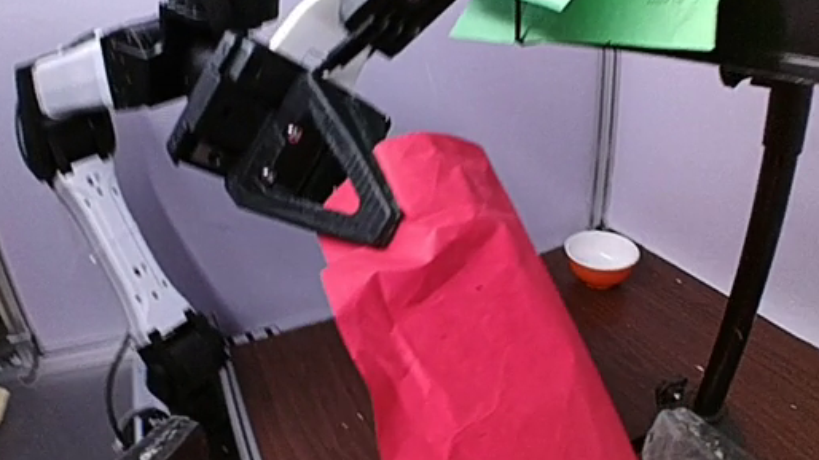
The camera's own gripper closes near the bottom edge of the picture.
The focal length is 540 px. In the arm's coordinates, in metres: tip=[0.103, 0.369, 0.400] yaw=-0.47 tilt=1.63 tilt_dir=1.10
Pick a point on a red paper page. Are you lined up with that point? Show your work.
Red paper page: pixel (505, 452)
Going straight down, the gripper lands: below the image
Error right in the image ≈ 0.023 m
Error up in the image ≈ 0.044 m
Image right, in the arm's axes = (cos(yaw), sin(yaw)) = (cos(-0.47), sin(-0.47)) = (0.892, -0.453)
Image up, in the arm's axes = (-sin(yaw), cos(yaw)) = (0.453, 0.892)
Move = error right · image right + error up · image up = 0.023 · (0.892, -0.453) + 0.044 · (0.453, 0.892) = (0.040, 0.029) m
New position = tip + move = (0.103, 0.369) + (0.040, 0.029) = (0.143, 0.398) m
Length of the move = √(0.040² + 0.029²) = 0.049 m
Lined up (within 0.02 m)? 0.049 ≥ 0.02, so no
